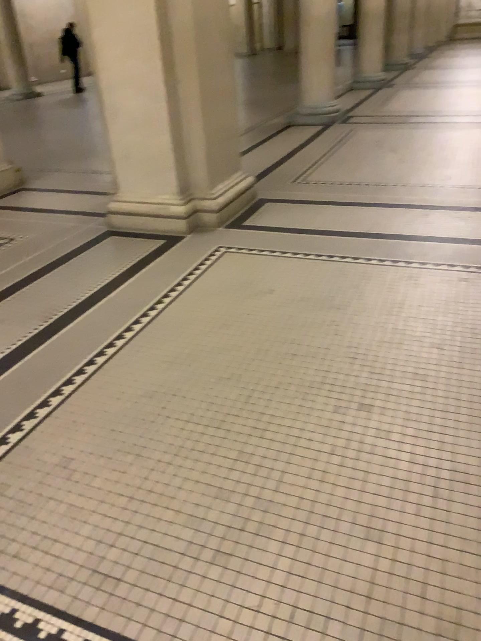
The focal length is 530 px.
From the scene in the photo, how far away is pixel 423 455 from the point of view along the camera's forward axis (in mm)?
1828

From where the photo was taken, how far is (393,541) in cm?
154

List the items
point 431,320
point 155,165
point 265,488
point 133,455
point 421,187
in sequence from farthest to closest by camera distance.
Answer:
point 421,187
point 155,165
point 431,320
point 133,455
point 265,488

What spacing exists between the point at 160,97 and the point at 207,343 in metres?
2.09

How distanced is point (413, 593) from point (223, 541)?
538mm

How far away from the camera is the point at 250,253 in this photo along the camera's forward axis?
140 inches

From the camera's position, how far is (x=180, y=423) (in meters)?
2.06

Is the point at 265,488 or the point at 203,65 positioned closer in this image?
the point at 265,488

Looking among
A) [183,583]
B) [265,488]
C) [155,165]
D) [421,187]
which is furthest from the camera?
[421,187]

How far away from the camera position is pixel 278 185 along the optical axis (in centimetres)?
478

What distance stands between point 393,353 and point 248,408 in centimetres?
74

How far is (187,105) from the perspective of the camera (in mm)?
3773

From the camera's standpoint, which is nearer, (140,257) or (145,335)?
(145,335)

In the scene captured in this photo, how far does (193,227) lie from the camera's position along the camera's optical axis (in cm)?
404

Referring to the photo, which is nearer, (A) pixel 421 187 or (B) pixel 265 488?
(B) pixel 265 488

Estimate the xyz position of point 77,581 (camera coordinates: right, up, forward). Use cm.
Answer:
(-45, -75, 150)

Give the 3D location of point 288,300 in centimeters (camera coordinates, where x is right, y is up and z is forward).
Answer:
(27, 7, 293)

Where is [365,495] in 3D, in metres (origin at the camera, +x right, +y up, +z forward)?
(0.40, -0.58, 1.69)

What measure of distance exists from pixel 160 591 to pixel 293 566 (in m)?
0.37

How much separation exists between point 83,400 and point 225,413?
2.01ft

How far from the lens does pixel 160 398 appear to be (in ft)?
7.26

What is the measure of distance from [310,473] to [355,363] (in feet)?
2.26

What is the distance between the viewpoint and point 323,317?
272 cm
